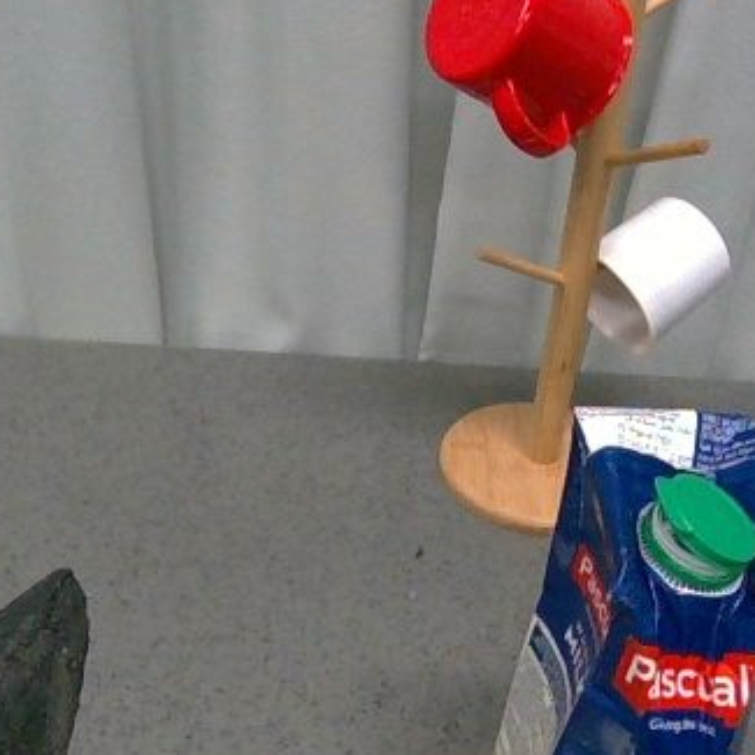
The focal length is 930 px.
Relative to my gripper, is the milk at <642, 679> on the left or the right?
Right.

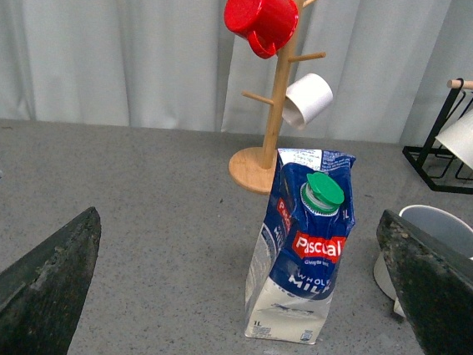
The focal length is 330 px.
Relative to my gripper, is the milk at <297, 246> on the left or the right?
Right.

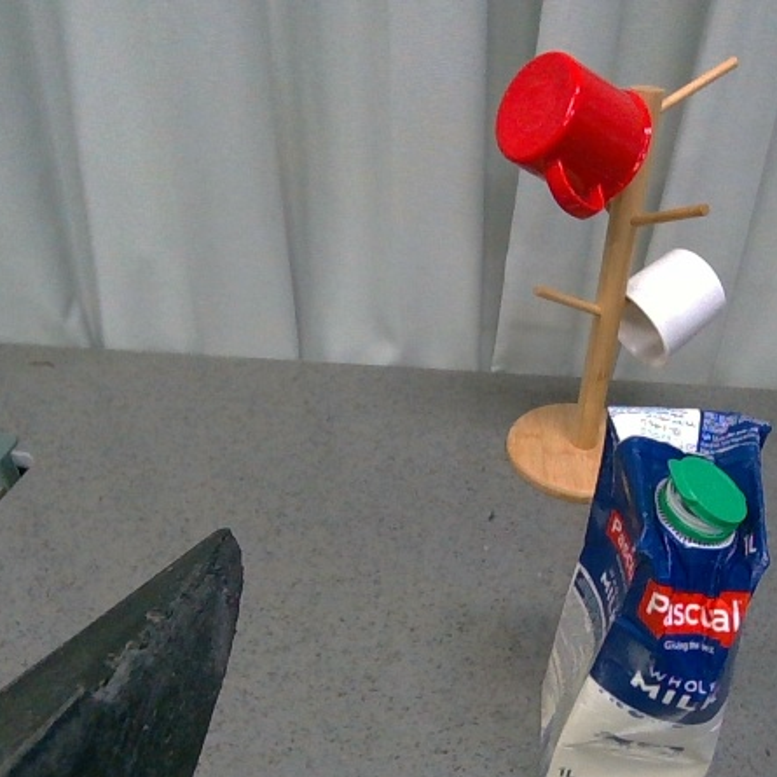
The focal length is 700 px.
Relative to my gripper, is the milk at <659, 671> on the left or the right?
Right.

